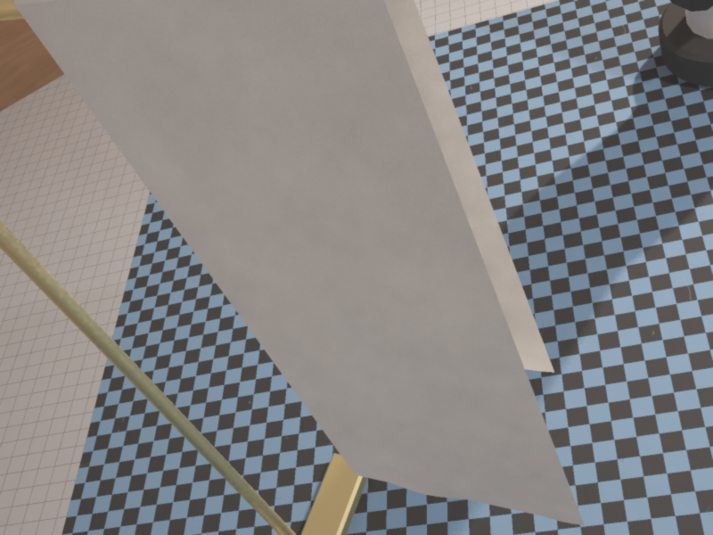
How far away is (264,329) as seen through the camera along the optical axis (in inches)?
14.32

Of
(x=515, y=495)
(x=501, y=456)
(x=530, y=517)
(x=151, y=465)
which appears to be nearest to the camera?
(x=501, y=456)

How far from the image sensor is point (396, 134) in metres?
0.245

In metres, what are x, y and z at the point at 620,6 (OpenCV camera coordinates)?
(0.261, -0.257, 0.919)

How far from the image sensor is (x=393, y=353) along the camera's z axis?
1.113 ft

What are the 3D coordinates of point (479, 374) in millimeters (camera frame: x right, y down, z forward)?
(43, 38, 329)

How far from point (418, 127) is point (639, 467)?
1.457 ft

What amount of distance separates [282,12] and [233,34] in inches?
0.72

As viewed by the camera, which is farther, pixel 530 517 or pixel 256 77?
pixel 530 517

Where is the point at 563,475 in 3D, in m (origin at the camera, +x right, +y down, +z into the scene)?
(0.082, 0.082, 0.368)

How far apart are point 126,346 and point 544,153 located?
419mm

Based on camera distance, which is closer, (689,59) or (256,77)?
(256,77)

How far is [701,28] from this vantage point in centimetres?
79.3

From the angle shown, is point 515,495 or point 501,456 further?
point 515,495

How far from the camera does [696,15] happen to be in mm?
788

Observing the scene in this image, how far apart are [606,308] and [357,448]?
0.339 metres

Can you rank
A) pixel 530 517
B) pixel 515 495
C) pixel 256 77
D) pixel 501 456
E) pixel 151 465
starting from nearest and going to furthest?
pixel 256 77
pixel 501 456
pixel 515 495
pixel 530 517
pixel 151 465

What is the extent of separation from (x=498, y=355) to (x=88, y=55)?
0.161 metres

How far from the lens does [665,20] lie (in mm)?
830

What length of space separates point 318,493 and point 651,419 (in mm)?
240

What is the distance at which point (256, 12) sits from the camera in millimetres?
229

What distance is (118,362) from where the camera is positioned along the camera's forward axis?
463 millimetres

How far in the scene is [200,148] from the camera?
0.925 feet
